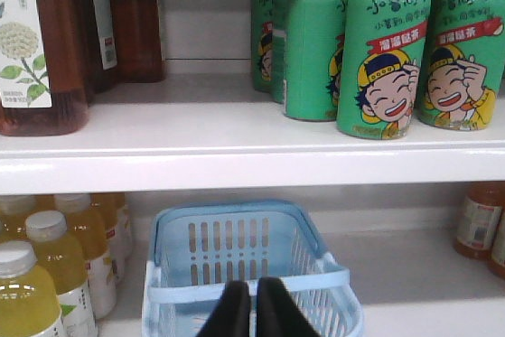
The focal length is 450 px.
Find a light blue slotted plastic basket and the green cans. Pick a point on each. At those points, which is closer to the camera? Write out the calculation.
Light blue slotted plastic basket: at (227, 242), depth ~ 61.4 cm
Green cans: at (384, 68), depth ~ 36.2 cm
Comparison: 36.2 < 61.4
Answer: green cans
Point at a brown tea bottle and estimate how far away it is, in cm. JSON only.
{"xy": [32, 63], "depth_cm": 36.3}
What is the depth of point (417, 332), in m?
0.60
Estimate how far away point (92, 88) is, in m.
0.50
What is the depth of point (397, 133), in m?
0.39
